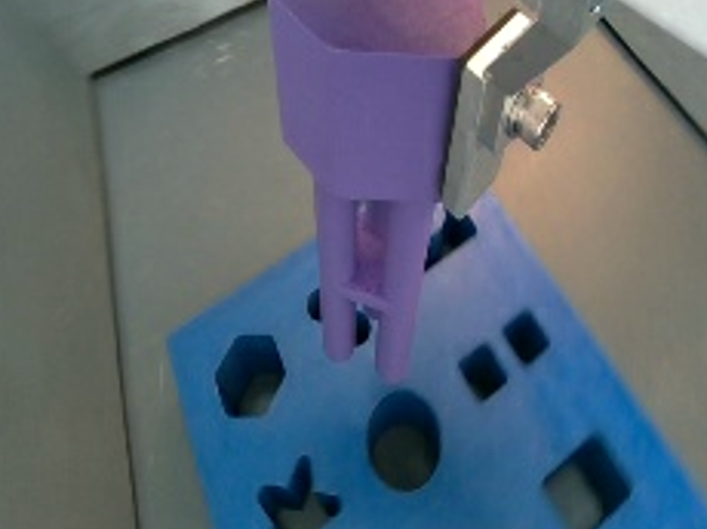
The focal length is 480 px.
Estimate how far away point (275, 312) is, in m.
0.311
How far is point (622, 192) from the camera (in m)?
0.394
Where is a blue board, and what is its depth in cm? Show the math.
Pixel: (521, 419)
Opposite edges: (208, 495), (621, 384)
Apparent size = √((621 − 208)² + (495 − 384)²) = 428 px
Actual size ≈ 23.8 cm
Depth = focal length × actual size ÷ apparent size = 480 × 23.8 ÷ 428 = 26.7 cm
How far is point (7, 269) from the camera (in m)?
0.326
